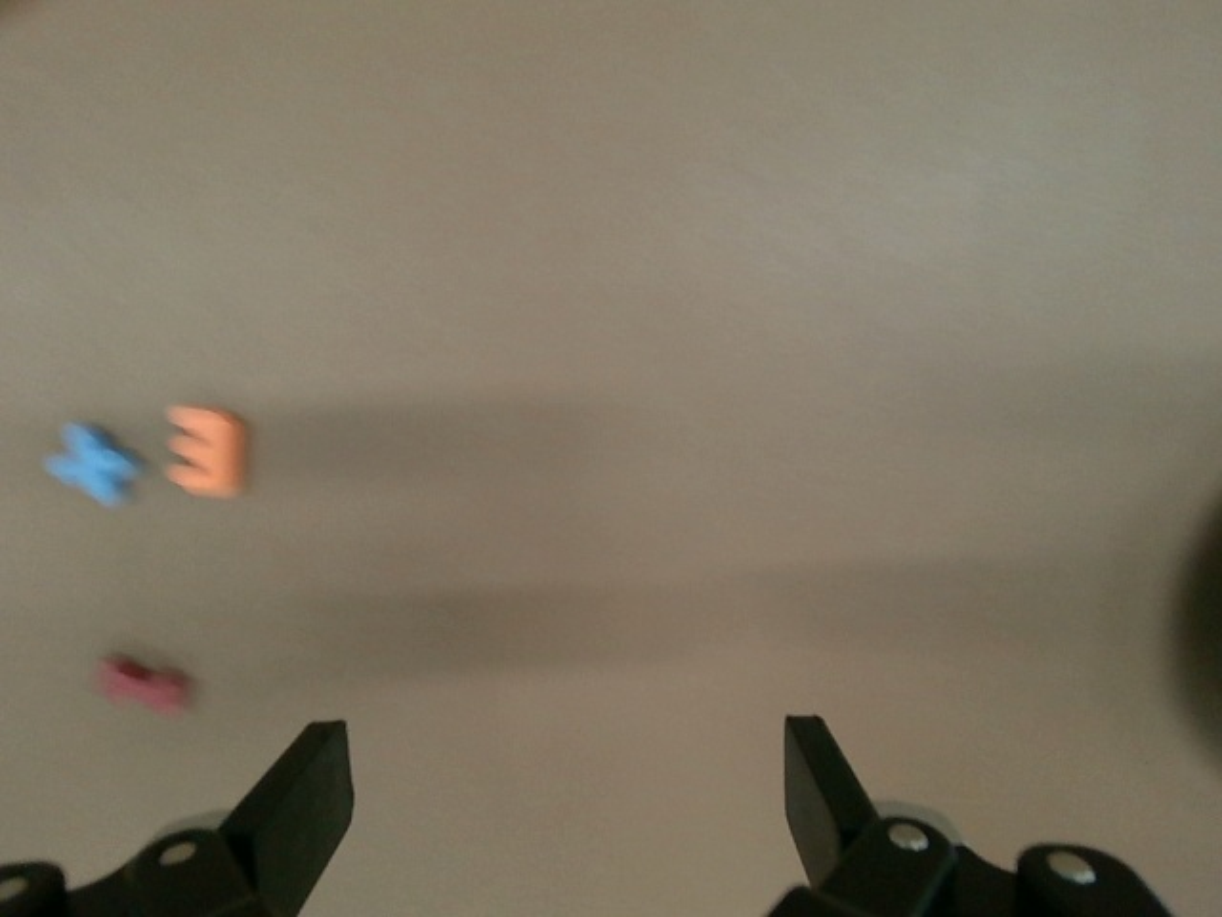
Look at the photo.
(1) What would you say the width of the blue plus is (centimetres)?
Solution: Roughly 3.0cm.
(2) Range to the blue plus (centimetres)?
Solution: Roughly 28.9cm.
